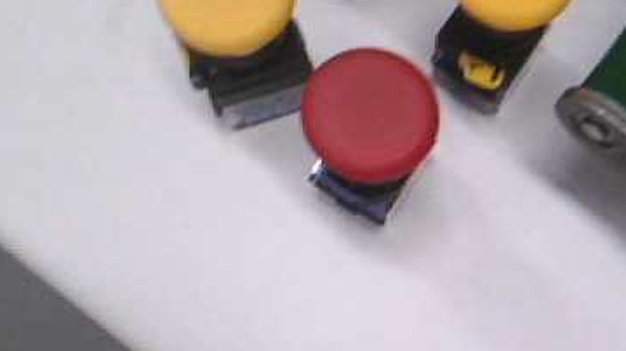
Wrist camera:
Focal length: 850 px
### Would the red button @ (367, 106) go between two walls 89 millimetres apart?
yes

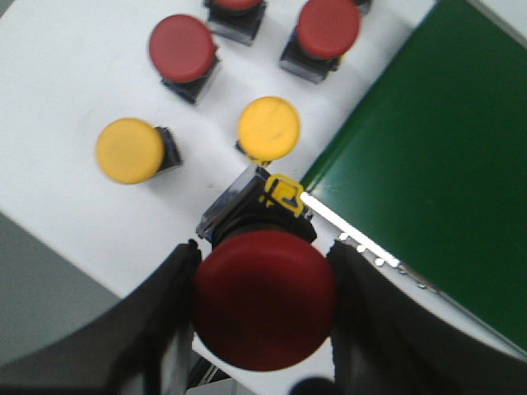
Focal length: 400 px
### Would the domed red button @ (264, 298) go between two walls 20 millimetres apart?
no

